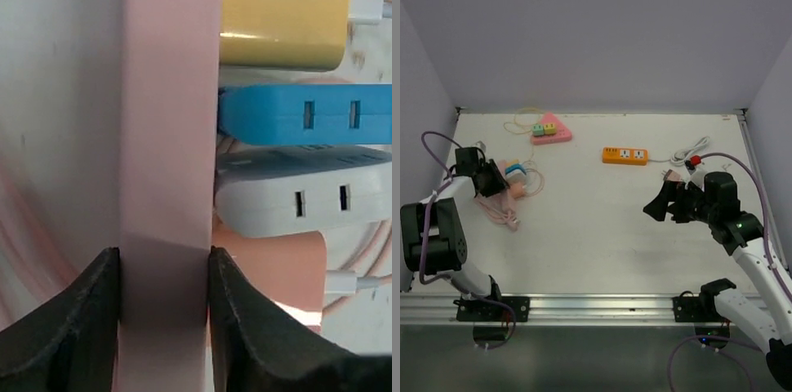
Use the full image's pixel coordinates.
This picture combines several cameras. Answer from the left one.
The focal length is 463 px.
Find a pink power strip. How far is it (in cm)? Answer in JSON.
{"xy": [167, 66], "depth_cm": 11.9}
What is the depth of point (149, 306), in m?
0.131
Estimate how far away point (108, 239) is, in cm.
17.9
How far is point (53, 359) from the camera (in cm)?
6.8
